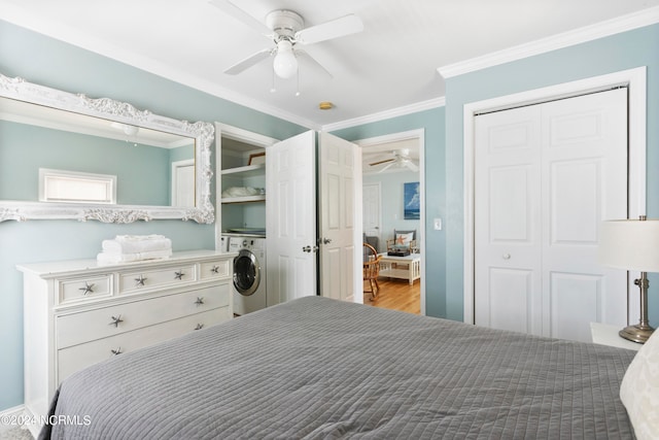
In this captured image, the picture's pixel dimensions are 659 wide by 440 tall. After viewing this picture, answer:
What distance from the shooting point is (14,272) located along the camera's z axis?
1.83 metres

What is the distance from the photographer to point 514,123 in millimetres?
2389

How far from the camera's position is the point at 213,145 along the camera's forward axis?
2871 millimetres

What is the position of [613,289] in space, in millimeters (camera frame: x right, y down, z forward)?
(1891, 460, 2055)

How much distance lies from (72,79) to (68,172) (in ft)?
2.03

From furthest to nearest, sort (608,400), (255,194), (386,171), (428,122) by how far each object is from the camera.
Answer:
(386,171) > (255,194) > (428,122) > (608,400)

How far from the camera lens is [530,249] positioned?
232cm

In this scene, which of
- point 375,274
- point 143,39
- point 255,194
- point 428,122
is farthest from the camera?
point 375,274

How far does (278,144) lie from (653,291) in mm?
3193

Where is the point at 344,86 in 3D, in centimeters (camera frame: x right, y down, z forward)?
(14, -126, 289)

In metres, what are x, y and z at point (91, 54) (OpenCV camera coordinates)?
(-1.64, -1.14, 2.12)

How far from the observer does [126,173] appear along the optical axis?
2270mm

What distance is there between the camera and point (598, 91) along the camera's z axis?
6.97 ft

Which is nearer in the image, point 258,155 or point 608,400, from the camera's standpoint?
point 608,400

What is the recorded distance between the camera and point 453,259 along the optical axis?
2.63 meters

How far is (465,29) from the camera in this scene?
206cm

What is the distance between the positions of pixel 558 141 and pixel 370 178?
6108 mm

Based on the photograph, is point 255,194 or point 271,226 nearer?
point 271,226

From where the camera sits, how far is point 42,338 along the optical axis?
1.64m

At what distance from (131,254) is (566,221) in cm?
297

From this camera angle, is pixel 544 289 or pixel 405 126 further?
pixel 405 126

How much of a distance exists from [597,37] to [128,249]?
339 centimetres

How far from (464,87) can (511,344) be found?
2.15 meters
